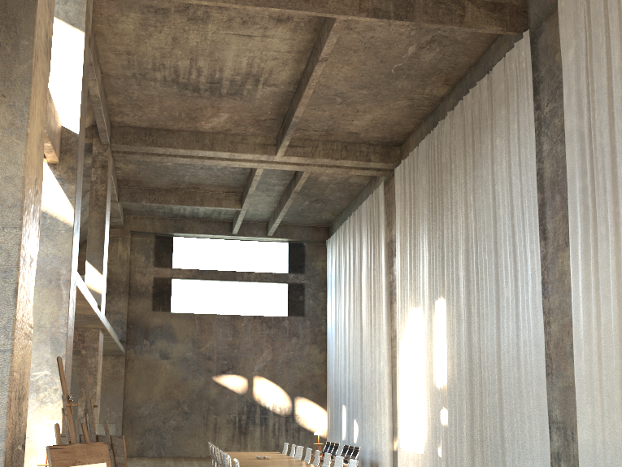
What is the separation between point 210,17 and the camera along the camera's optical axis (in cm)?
1434

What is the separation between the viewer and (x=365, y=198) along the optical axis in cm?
2441

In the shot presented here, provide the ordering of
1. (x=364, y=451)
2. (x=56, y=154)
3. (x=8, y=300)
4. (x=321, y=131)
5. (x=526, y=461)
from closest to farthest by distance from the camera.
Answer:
(x=8, y=300) → (x=56, y=154) → (x=526, y=461) → (x=321, y=131) → (x=364, y=451)

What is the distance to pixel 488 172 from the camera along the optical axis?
48.4 ft

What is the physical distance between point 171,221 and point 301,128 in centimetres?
1044

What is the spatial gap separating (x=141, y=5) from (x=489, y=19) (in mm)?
6523

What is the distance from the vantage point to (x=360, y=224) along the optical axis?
79.2 ft

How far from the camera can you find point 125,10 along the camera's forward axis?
14.1 meters

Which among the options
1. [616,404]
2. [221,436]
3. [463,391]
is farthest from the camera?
[221,436]

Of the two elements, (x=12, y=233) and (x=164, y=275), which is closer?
(x=12, y=233)

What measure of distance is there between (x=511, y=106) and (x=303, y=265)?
16341 millimetres

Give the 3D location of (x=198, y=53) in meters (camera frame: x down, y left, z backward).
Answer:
(-3.85, 2.42, -15.70)

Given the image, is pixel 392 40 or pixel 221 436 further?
pixel 221 436

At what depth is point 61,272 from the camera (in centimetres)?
1115

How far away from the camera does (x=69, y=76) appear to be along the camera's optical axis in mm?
11951

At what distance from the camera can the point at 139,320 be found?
27.5m

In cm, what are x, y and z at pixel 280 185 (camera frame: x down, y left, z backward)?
(-161, 103, -2439)

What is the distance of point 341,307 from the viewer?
26.0 meters

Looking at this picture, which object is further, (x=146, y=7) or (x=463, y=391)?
(x=463, y=391)

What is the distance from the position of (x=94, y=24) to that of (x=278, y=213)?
12611 mm

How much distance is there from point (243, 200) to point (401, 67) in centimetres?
976

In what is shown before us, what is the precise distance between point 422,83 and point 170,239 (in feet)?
47.7

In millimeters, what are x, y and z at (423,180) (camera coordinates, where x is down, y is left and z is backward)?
(-1326, -2832, -18487)
